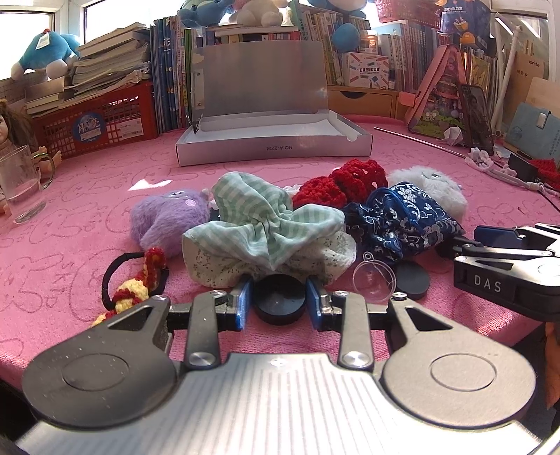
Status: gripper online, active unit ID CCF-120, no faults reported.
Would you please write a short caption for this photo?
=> A gripper reaches towards a pile of fabric and fluffy items on a covered table.
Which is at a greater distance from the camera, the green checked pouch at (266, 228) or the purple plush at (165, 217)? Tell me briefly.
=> the purple plush
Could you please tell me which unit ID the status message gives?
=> The active unit ID is CCF-120.
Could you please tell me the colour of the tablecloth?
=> Pink
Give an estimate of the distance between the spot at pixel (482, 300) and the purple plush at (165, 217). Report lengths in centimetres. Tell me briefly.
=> That's roughly 25.2cm.
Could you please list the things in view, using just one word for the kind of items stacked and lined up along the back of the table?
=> Books
